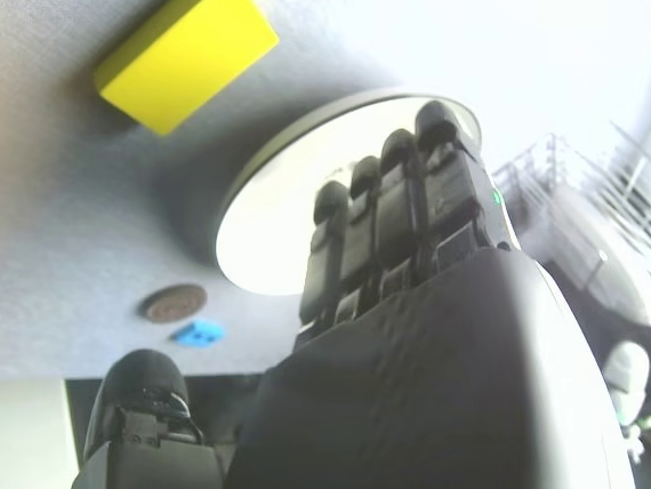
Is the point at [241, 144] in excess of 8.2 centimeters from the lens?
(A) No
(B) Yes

B

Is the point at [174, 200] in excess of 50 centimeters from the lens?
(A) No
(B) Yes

A

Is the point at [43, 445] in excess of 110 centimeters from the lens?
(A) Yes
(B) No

B

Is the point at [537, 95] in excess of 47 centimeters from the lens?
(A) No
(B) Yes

A

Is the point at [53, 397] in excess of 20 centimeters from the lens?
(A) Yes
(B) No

A

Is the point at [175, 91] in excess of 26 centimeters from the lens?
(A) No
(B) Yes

A

